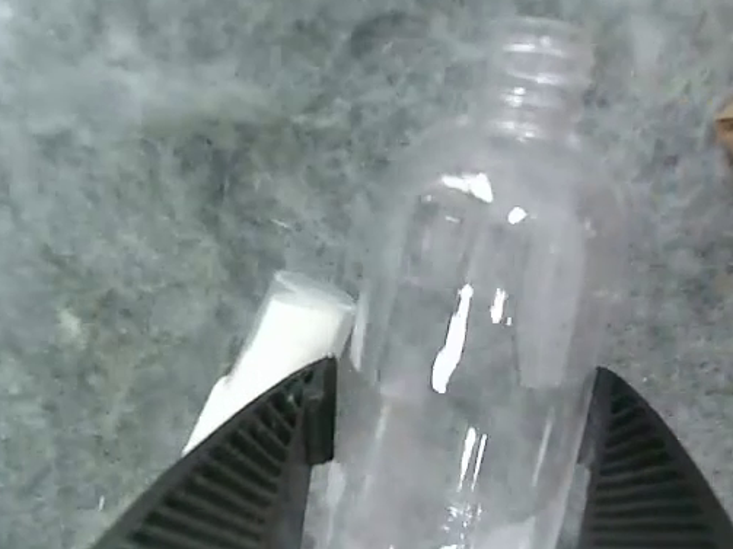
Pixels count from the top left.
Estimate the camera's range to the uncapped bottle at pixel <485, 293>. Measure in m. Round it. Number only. 0.12
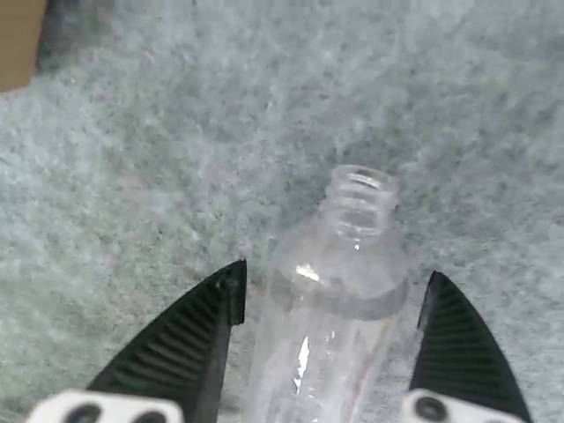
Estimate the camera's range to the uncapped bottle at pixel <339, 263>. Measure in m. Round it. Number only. 0.14
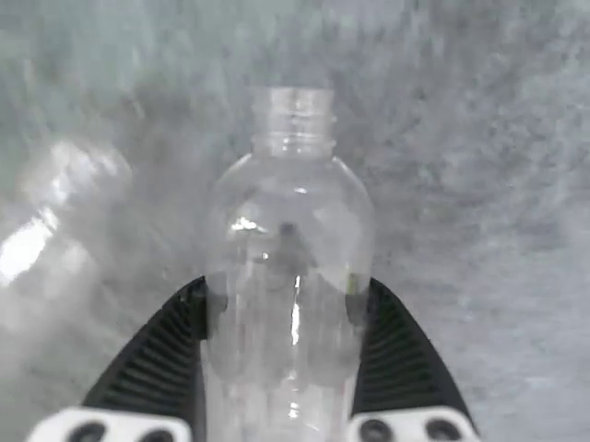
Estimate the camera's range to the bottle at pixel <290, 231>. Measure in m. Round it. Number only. 0.11
